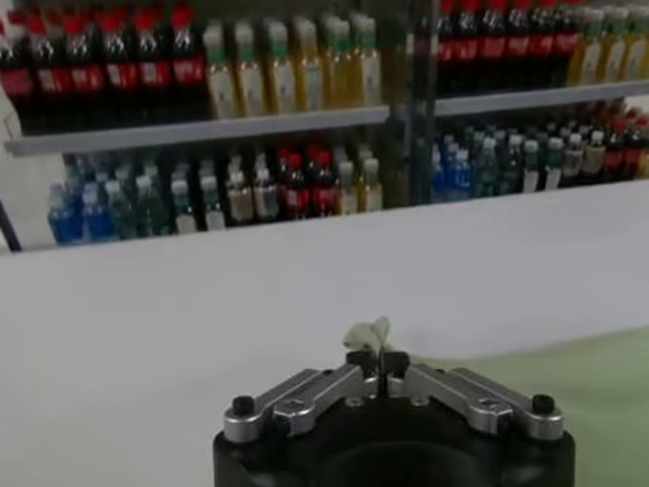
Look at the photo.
So how far is the point at (483, 191) from the point at (388, 93)? Use millimetres.
=> 421 mm
Determine whether the point at (388, 93) is positioned at a distance of less than 800 mm from the camera. Return a boolean.
=> false
Say the depth of the point at (321, 259). Use millimetres.
=> 423 mm
Is the point at (179, 120) nearer the camera than the point at (483, 191), or is it the reverse?
=> the point at (179, 120)
Which of the point at (421, 184) or the point at (103, 460) is the shorter distance from the camera?
=> the point at (103, 460)
Work out how far the point at (176, 191) is from the camera's viewpoint. Use millimetres.
=> 1162 mm
What's the distance between the point at (176, 191) and the point at (421, 184)? Use millimetres.
=> 627 mm
